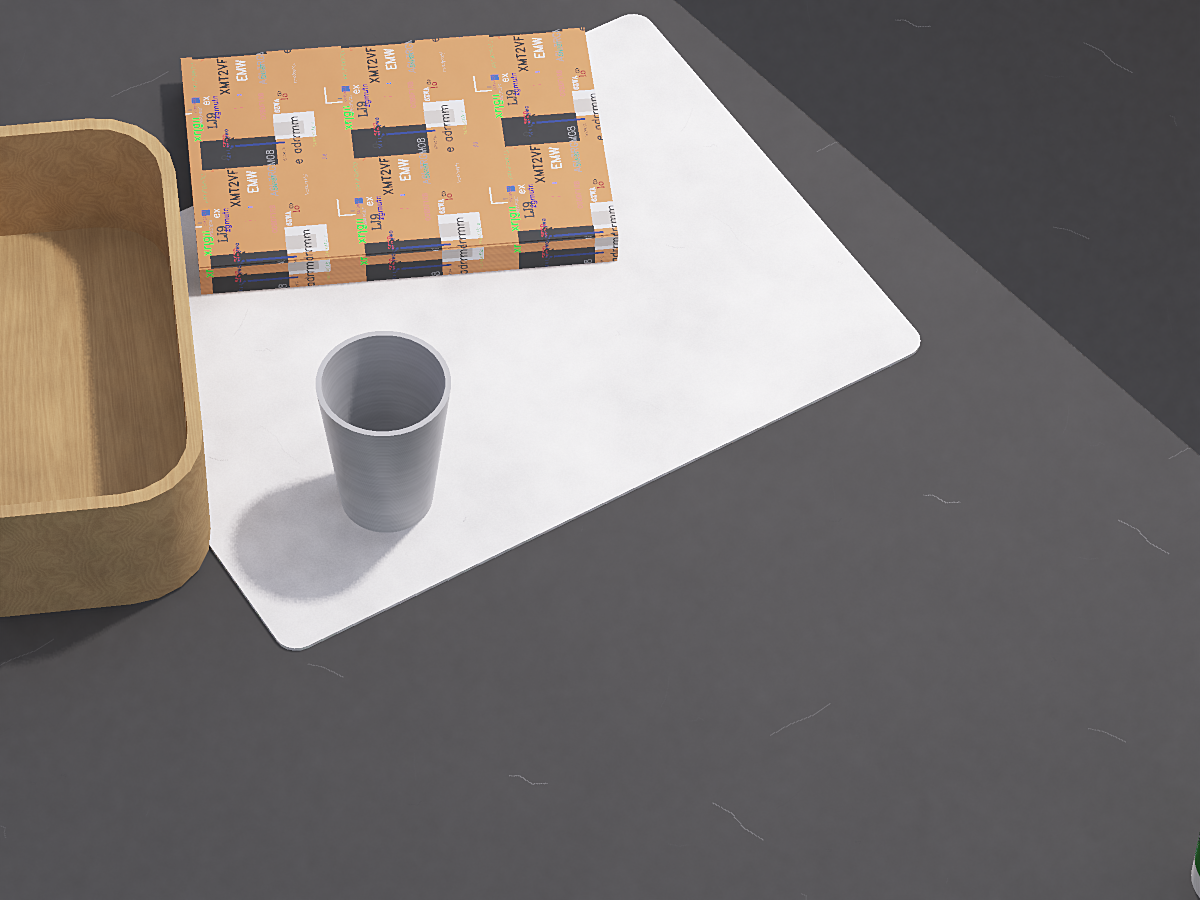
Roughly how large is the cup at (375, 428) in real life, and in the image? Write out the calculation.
Actual size ≈ 10.7 cm
Edges: (360, 526), (391, 331)
Size in pixels = sqrt((391 - 360)^2 + (526 - 331)^2) = 197 px
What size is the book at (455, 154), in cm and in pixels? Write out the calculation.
Actual size ≈ 22.7 cm
Edges: (191, 176), (602, 143)
Size in pixels = sqrt((602 - 191)^2 + (176 - 143)^2) = 412 px
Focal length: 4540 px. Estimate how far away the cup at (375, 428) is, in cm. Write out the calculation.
Distance = focal length * actual size / size in pixels = 4540 * 10.7 / 197 = 246.6 cm
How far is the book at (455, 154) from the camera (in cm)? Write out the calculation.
Distance = focal length * actual size / size in pixels = 4540 * 22.7 / 412 = 250.1 cm
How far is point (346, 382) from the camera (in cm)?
233.7
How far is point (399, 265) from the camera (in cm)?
246.2
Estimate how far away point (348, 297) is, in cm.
246.2
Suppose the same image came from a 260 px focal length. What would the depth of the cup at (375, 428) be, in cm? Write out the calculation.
Distance = focal length * actual size / size in pixels = 260 * 10.7 / 197 = 14.1 cm
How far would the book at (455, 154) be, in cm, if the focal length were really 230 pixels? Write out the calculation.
Distance = focal length * actual size / size in pixels = 230 * 22.7 / 412 = 12.7 cm
